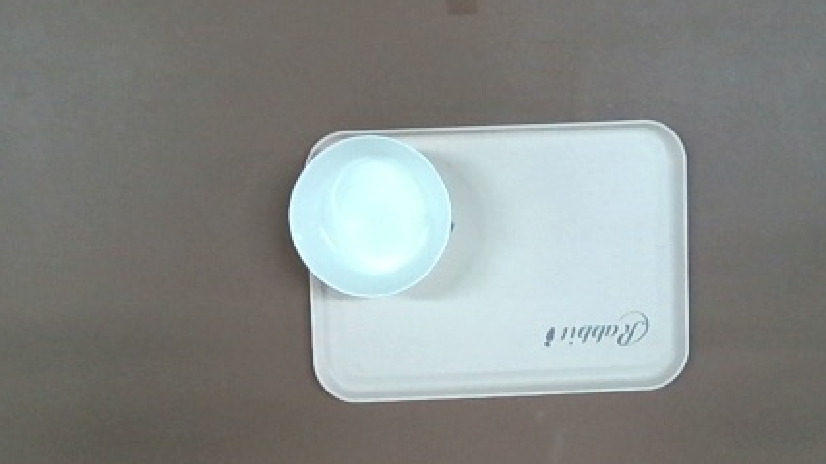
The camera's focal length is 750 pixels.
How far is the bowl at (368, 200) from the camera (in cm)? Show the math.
Real size ≈ 12.1 cm
Edges: (370, 136), (370, 296)
Apparent size = 296 - 136 = 160 px
Distance = focal length × real size / apparent size = 750 × 12.1 / 160 = 56.7 cm
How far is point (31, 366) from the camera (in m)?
0.61
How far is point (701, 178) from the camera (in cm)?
60.5
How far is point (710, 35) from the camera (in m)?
0.60
